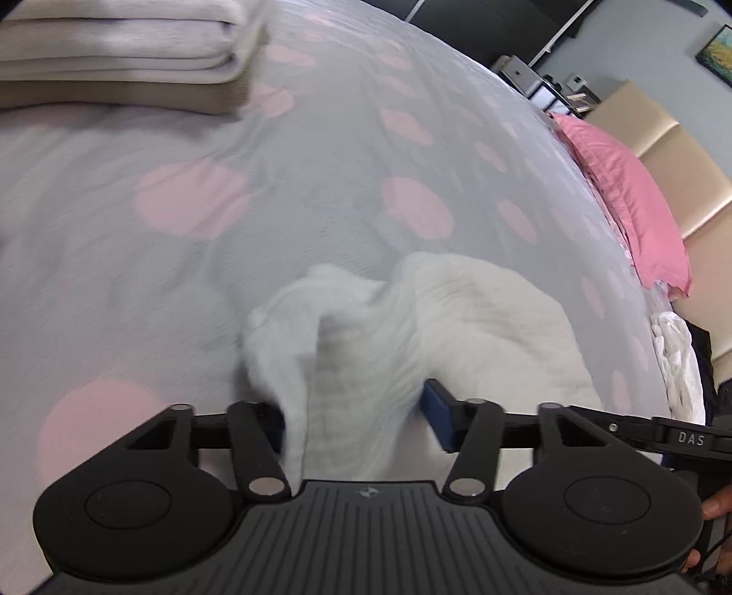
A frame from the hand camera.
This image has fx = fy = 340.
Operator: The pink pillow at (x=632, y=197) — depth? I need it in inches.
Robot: Approx. 31.8 in
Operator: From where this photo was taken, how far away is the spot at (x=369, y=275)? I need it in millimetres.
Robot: Approx. 216 mm
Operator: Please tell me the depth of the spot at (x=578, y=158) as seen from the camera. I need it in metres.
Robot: Approx. 1.010 m
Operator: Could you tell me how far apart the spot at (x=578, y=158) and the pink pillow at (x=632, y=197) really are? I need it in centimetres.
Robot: Approx. 29.4 cm
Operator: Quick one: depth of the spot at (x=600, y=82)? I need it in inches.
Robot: Approx. 54.6 in
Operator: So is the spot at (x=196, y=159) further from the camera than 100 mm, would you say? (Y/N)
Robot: Y
